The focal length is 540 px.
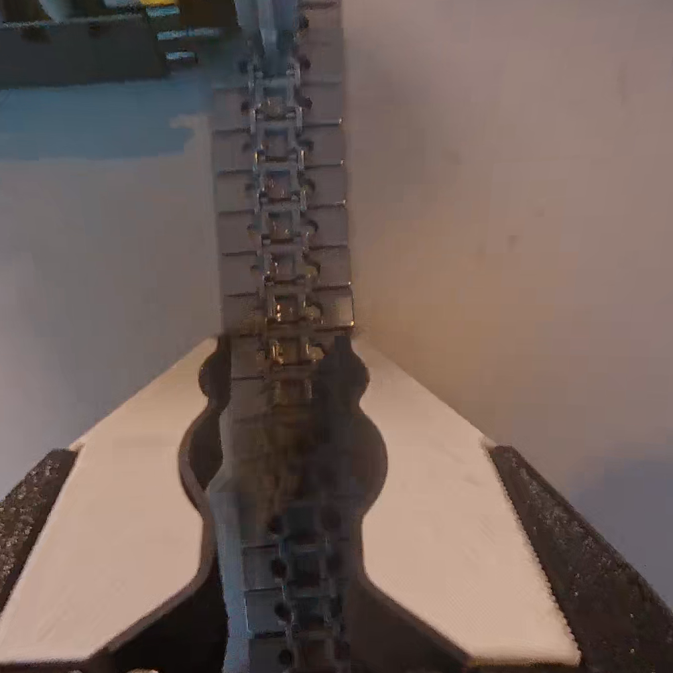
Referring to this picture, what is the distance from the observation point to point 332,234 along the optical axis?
0.537 ft

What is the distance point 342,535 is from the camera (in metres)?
0.149

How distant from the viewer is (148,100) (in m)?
0.168

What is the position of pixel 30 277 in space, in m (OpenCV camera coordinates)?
(-0.093, -0.016, 0.158)

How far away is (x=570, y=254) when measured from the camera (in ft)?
0.550

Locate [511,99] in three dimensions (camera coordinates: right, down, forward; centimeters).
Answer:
(5.0, -6.8, 17.4)

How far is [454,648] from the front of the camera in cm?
6.2

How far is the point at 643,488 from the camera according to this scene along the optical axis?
6.24 inches

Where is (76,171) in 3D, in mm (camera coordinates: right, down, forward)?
(-80, -48, 163)

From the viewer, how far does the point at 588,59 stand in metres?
0.177

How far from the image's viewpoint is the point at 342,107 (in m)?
0.171

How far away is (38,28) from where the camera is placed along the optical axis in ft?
0.439
